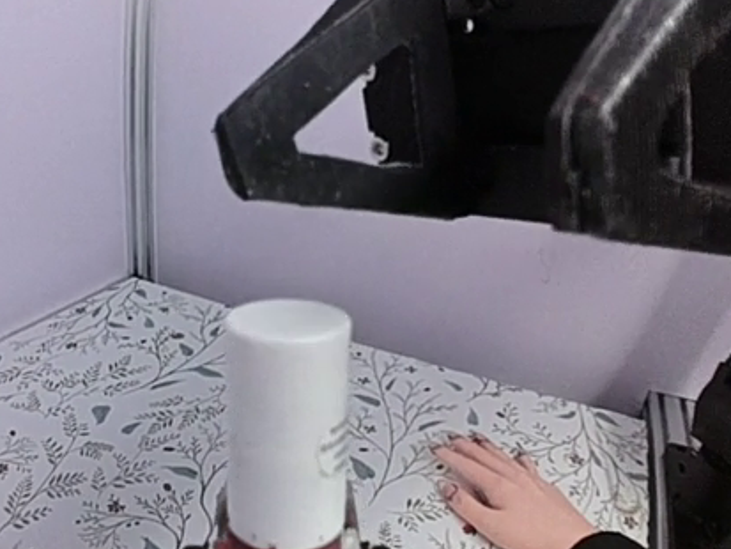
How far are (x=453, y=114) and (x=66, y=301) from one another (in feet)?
2.40

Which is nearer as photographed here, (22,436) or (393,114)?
(393,114)

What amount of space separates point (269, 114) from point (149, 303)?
70.5 cm

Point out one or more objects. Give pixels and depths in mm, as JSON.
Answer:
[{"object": "metal post", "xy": [142, 62], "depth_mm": 761}]

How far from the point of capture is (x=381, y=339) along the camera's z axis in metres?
0.77

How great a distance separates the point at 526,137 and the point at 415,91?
0.03 meters

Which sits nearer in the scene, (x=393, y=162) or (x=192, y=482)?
(x=393, y=162)

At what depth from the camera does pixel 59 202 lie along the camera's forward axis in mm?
699

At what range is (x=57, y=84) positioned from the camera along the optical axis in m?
0.65

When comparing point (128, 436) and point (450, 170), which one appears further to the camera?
point (128, 436)

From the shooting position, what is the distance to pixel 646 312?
2.115 feet

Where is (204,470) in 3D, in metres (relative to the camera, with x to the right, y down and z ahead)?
(-0.133, 0.166, 0.479)

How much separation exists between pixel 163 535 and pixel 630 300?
539 mm

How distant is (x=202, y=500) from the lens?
444 millimetres

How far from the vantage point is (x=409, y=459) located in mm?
529

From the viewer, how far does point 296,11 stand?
0.68m

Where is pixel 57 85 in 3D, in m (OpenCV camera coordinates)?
(-0.375, -0.236, 0.652)

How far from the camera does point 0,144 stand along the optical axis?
589 mm
